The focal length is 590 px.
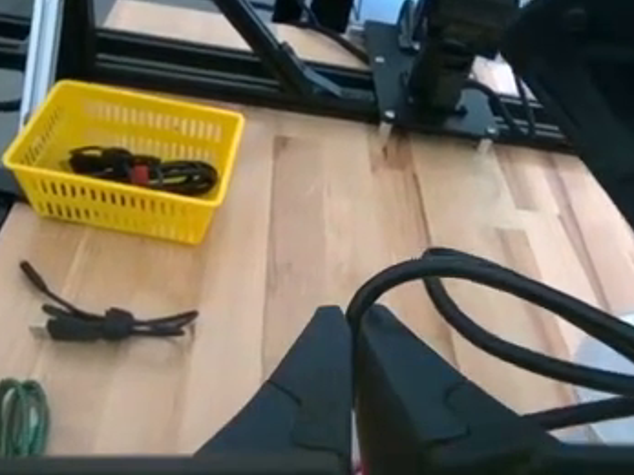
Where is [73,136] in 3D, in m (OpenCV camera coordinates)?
(-0.201, -0.084, 0.480)

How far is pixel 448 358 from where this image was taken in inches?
16.81

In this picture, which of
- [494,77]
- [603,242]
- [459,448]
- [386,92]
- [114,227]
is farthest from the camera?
[494,77]

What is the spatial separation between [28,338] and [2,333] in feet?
0.055

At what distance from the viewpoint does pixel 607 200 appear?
0.603 meters

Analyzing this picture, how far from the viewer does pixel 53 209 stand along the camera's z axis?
428 mm

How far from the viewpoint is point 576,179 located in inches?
24.37

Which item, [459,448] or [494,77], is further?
[494,77]

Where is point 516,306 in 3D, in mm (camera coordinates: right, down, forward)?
(157, 54, 476)

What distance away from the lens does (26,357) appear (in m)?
0.358

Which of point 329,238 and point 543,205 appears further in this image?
point 543,205

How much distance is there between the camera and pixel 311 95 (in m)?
0.595

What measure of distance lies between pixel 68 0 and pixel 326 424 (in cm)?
54.9

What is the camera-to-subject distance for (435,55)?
1.894 feet

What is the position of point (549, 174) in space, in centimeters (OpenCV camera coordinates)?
(23.7, -6.5, 61.4)

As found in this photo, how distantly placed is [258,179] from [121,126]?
0.407 feet

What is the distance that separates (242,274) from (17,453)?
0.189 metres

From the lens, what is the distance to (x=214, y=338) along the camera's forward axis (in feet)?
1.300

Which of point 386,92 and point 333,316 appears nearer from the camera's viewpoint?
point 333,316

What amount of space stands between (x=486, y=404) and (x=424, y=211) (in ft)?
1.552

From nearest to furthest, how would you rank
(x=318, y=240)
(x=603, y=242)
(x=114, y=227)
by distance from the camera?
1. (x=114, y=227)
2. (x=318, y=240)
3. (x=603, y=242)

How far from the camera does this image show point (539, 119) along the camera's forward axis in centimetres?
65.9
